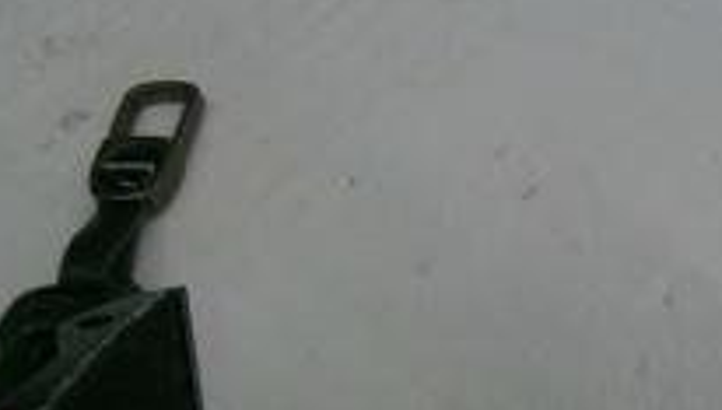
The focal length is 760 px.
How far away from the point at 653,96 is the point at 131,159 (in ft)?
0.441

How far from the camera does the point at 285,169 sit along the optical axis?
20.3cm

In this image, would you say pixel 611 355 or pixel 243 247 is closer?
pixel 611 355

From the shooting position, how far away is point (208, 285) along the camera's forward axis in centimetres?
18.6

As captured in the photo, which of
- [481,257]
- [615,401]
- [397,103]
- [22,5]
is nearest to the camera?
[615,401]

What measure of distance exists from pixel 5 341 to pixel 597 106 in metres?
0.147

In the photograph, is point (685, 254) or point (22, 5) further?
point (22, 5)

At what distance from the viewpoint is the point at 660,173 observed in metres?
0.181

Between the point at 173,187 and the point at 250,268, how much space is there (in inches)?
1.30

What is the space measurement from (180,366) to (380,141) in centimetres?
11.9

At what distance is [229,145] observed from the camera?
211mm

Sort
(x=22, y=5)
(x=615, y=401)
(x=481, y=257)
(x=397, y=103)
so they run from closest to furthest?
(x=615, y=401)
(x=481, y=257)
(x=397, y=103)
(x=22, y=5)

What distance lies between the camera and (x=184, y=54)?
23.4 cm

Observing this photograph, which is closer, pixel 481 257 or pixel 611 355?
pixel 611 355

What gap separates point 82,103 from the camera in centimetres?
22.9

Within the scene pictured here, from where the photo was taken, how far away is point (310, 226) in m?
0.191

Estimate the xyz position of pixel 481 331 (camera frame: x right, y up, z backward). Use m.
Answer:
(0.027, -0.028, -0.165)

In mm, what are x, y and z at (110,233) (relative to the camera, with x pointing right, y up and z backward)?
(-56, -7, -185)

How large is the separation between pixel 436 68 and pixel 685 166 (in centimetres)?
7.3

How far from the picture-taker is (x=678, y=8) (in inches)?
8.40

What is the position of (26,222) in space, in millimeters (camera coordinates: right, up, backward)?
(-83, -5, -207)

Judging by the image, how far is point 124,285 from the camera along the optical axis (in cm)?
17.5

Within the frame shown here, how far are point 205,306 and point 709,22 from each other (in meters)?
0.155
